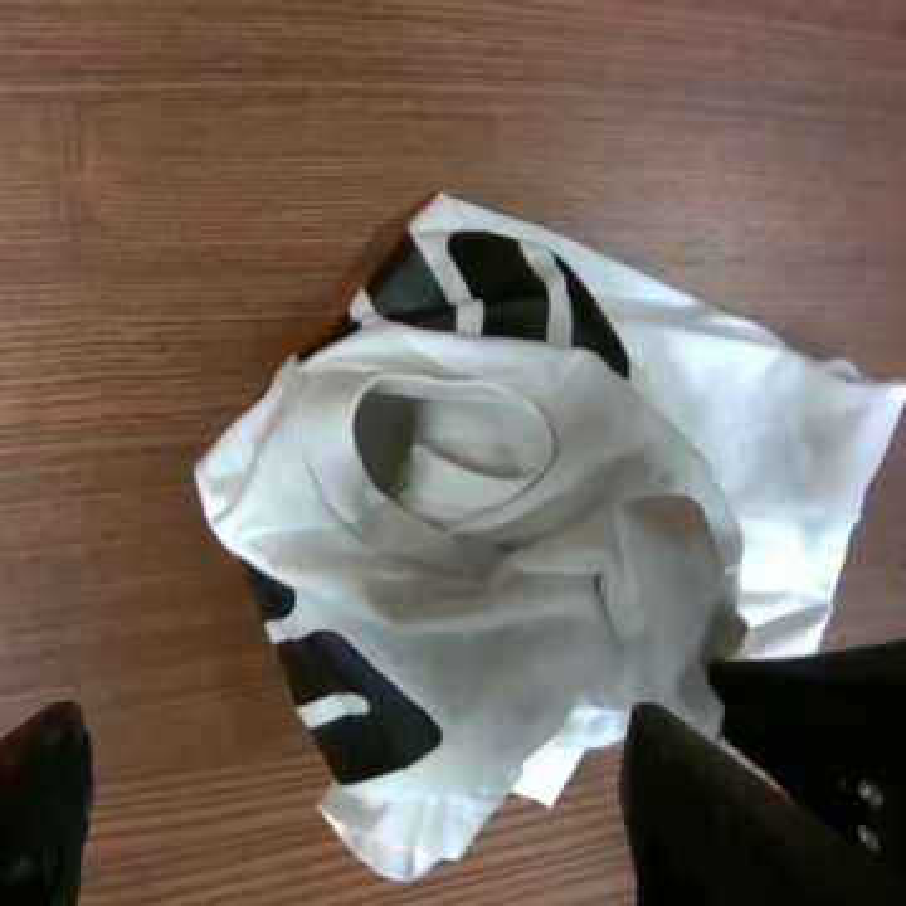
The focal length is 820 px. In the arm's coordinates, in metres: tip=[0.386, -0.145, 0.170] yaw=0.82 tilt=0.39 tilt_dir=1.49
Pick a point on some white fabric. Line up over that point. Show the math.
White fabric: at (660, 549)
Going straight down, the gripper lands at: (190, 441)
Gap right in the image ~ 0.121 m
Gap up in the image ~ -0.021 m
Image right, in the arm's axes = (cos(yaw), sin(yaw)) = (cos(0.82), sin(0.82)) = (0.682, 0.731)
Image up, in the arm's axes = (-sin(yaw), cos(yaw)) = (-0.731, 0.682)
Move = gap right * image right + gap up * image up = 0.121 * (0.682, 0.731) + (-0.021) * (-0.731, 0.682) = (0.098, 0.074) m
Target = tip + move = (0.386, -0.145) + (0.098, 0.074) = (0.484, -0.071) m
Length of the move = sqrt(0.098**2 + 0.074**2) = 0.123 m
Lined up before the move (within 0.02 m)? 0.123 >= 0.02, so no
